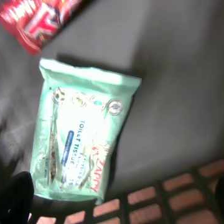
Tell me the end-effector-frame translation to the red packet @ (38, 18). A rough figure will do. Answer in a sentence.
=> You'd move 7cm left, 7cm up and 11cm forward.
I need to line up with the green tissue pack @ (81, 134). How far sideways? A rough figure will do. Tell me briefly.
=> Looks like 4cm left.
